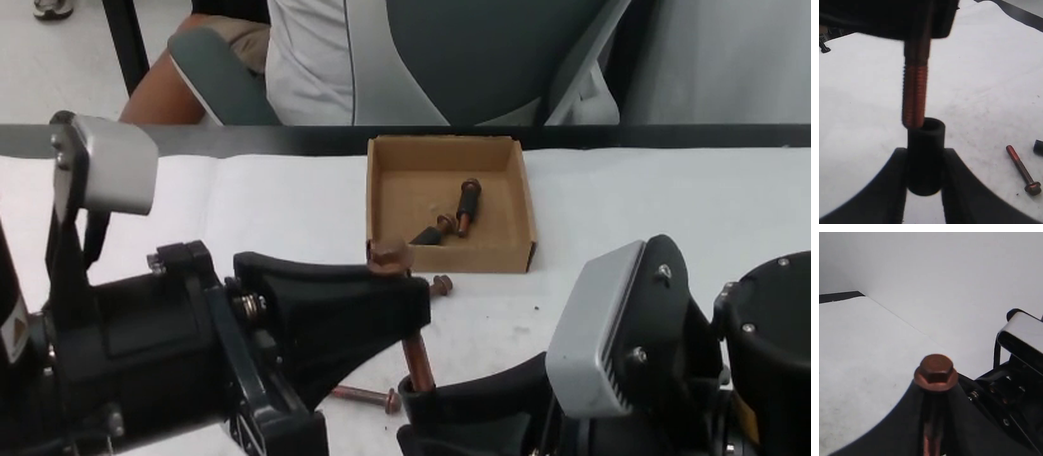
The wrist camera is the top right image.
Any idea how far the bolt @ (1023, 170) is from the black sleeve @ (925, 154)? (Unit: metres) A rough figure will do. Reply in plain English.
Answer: From the bolt @ (1023, 170) to the black sleeve @ (925, 154) it is 0.25m.
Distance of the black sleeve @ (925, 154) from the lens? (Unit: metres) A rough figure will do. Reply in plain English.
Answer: The estimated depth of the black sleeve @ (925, 154) from the camera is 0.10m.
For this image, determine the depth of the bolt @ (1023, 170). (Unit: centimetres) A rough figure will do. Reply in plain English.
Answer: From where the picture was taken, the bolt @ (1023, 170) is about 31cm away.
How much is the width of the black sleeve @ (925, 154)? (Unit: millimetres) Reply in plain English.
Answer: The black sleeve @ (925, 154) is approximately 17mm in width.
